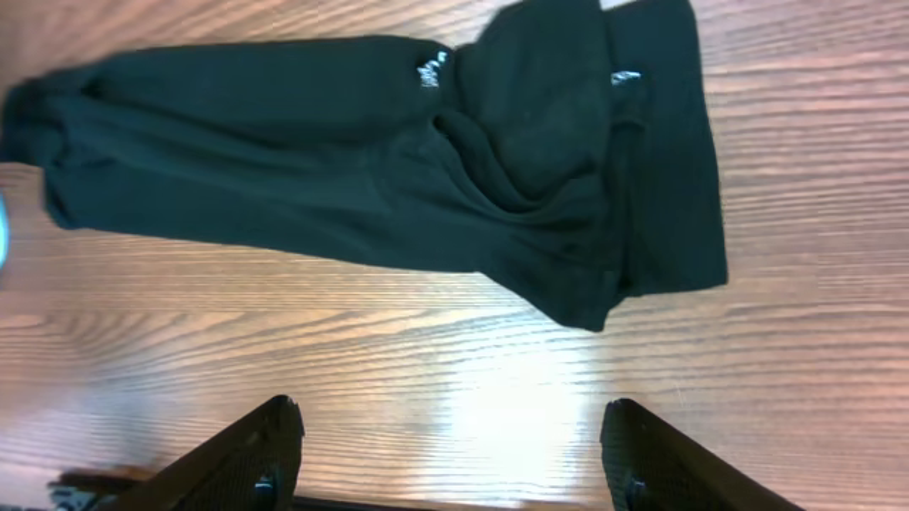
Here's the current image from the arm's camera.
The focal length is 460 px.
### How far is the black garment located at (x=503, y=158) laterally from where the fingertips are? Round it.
Right: 3 cm

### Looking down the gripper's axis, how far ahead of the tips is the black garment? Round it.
24 cm

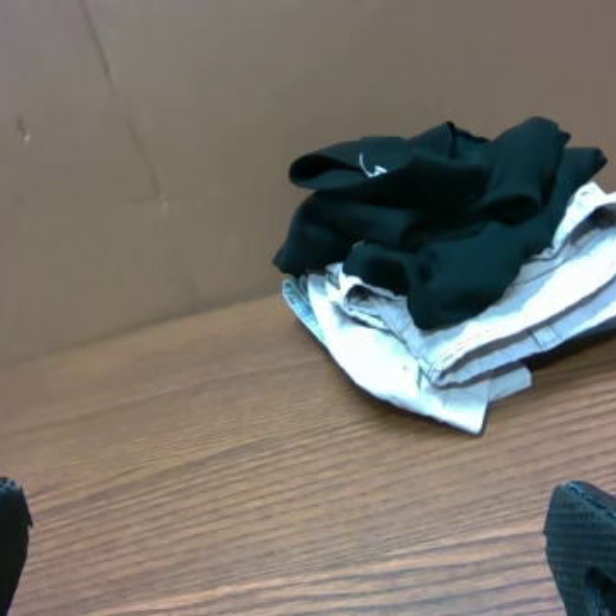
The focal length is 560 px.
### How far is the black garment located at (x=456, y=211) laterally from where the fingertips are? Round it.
Right: 12 cm

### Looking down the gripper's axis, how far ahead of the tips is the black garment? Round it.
31 cm

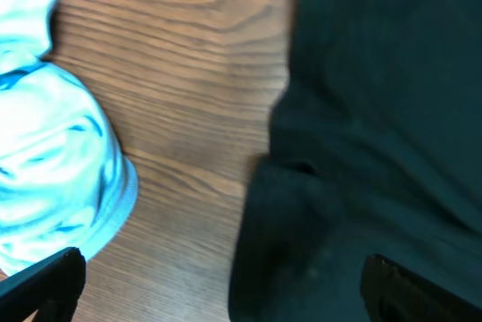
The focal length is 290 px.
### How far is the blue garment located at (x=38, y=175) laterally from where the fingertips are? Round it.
Left: 13 cm

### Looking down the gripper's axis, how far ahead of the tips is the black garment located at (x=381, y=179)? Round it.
10 cm

